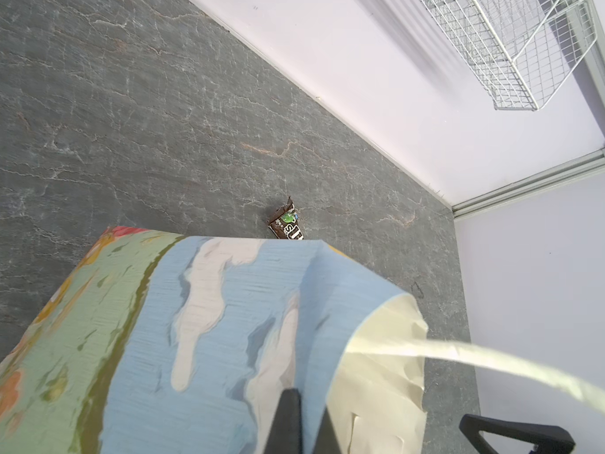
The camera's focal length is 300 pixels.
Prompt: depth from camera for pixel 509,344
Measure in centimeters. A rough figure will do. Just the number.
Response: 74

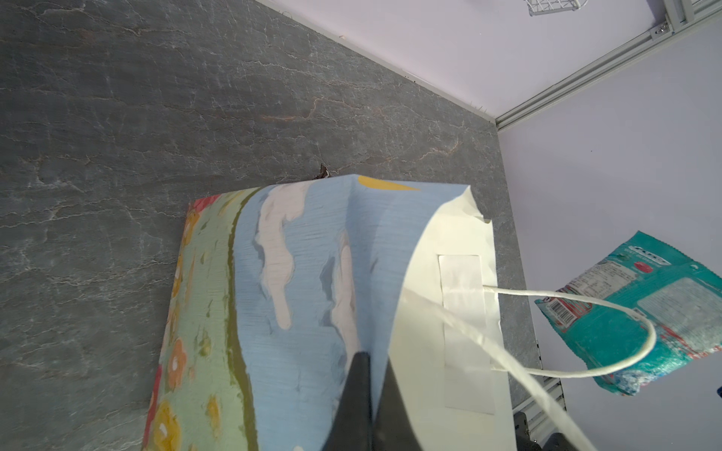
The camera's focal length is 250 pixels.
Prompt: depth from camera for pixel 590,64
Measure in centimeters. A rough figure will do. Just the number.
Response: 63

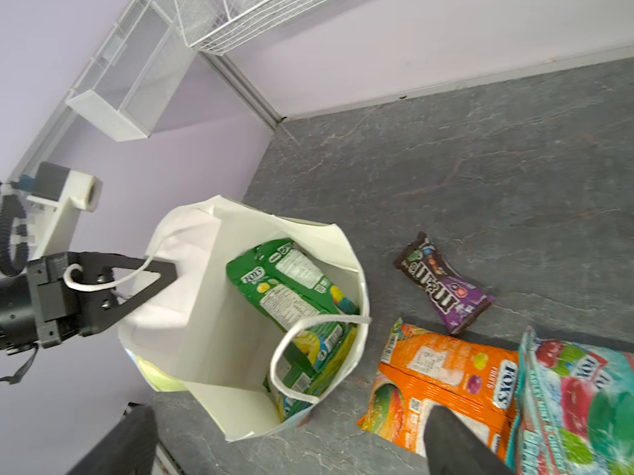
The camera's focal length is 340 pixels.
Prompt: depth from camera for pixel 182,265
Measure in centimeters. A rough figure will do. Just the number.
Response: 32

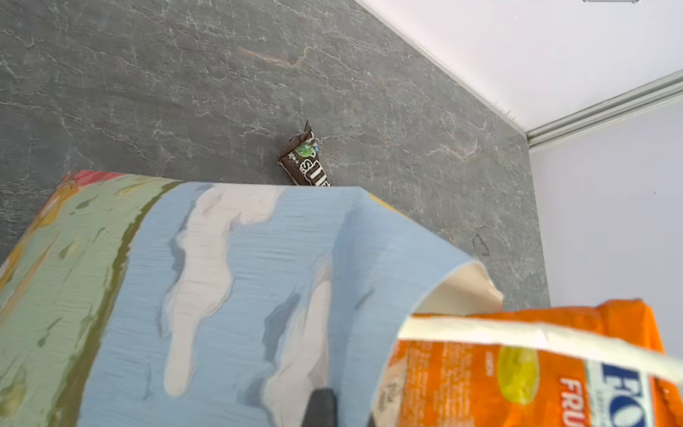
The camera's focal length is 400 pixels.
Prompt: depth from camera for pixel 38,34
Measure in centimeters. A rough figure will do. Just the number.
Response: 30

